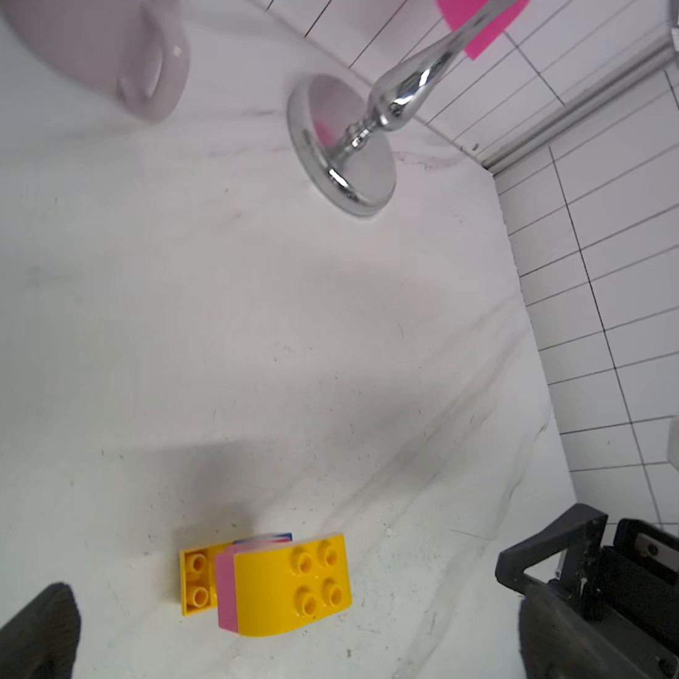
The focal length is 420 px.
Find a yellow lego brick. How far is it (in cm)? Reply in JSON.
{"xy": [291, 580], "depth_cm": 19.5}
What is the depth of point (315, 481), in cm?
33.7
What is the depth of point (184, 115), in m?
0.341
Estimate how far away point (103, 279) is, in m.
0.263
